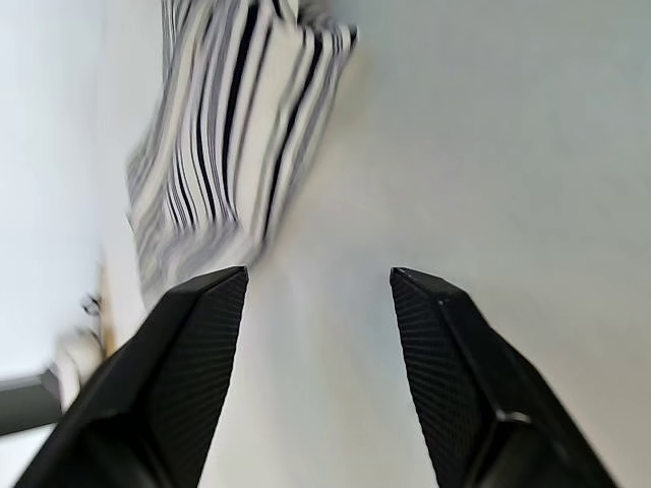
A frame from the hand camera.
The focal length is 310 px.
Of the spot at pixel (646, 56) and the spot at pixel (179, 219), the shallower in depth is the spot at pixel (646, 56).
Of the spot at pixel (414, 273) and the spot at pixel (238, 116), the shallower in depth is the spot at pixel (414, 273).
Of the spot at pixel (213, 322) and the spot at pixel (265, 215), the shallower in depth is the spot at pixel (213, 322).
